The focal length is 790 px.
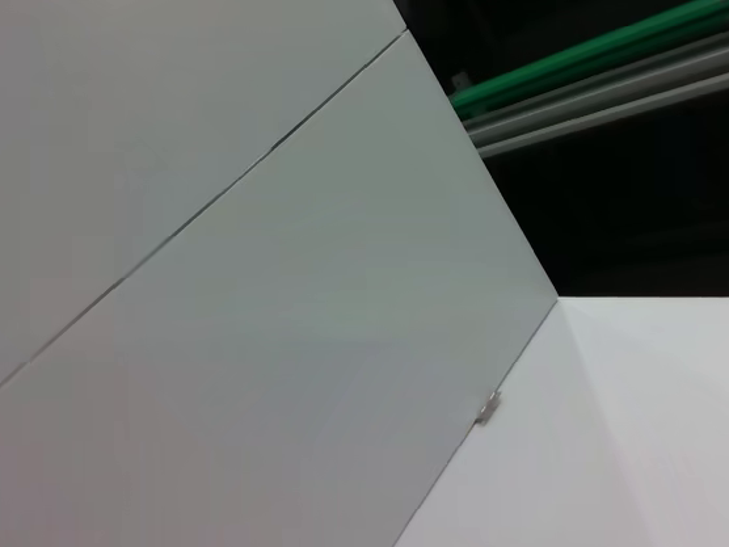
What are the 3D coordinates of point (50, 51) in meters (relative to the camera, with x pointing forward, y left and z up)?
(0.621, 0.243, 0.172)

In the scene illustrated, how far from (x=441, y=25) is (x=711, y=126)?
3.262 feet

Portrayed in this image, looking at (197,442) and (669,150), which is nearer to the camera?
(197,442)

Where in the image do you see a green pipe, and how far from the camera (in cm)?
(602, 53), 221.8 cm

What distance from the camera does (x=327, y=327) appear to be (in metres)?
0.780

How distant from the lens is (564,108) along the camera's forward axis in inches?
90.82

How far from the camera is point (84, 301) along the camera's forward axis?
62.6 centimetres

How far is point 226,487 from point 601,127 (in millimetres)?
1909

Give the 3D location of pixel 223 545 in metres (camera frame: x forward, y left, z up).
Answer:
(0.687, 0.120, -0.231)

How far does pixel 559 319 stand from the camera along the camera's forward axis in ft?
3.275

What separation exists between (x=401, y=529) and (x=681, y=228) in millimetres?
2188

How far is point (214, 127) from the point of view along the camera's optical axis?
28.02 inches

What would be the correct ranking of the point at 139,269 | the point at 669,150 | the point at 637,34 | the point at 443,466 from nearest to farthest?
1. the point at 139,269
2. the point at 443,466
3. the point at 637,34
4. the point at 669,150

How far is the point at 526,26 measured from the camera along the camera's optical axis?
268.4 centimetres

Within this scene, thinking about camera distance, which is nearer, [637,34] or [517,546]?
[517,546]

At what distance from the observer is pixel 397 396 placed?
83.4cm

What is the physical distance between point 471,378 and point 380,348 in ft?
0.466

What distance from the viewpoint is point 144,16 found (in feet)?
2.209
